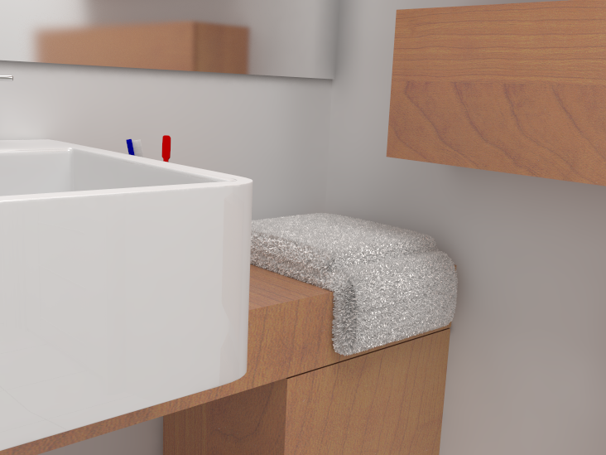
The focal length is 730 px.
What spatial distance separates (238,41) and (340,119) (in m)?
0.30

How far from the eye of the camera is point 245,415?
1219mm

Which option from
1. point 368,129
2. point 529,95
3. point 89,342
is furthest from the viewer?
point 368,129

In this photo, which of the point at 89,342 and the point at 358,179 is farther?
the point at 358,179

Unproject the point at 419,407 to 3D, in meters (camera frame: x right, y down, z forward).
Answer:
(0.22, 0.34, 1.38)

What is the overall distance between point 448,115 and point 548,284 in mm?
341

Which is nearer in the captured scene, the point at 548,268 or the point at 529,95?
the point at 529,95

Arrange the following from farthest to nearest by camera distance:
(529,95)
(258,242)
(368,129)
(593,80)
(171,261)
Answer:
(368,129), (258,242), (529,95), (593,80), (171,261)

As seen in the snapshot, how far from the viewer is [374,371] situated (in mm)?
1272

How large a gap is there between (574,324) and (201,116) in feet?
2.47

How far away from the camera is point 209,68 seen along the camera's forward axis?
1.35m

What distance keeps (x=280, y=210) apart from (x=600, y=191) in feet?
2.11

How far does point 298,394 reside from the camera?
1.15 m

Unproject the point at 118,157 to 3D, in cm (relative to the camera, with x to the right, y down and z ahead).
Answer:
(-24, -9, 97)

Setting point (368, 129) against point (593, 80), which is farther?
point (368, 129)

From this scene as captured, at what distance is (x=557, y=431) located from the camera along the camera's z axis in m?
1.26

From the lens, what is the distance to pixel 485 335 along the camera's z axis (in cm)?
135

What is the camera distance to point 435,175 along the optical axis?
55.2 inches

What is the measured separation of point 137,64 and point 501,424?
0.91m

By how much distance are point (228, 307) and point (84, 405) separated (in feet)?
0.58

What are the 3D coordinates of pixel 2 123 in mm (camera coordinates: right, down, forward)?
(-459, -158, 1126)

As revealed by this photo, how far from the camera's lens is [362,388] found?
1256 millimetres

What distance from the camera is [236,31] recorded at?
1.38 metres
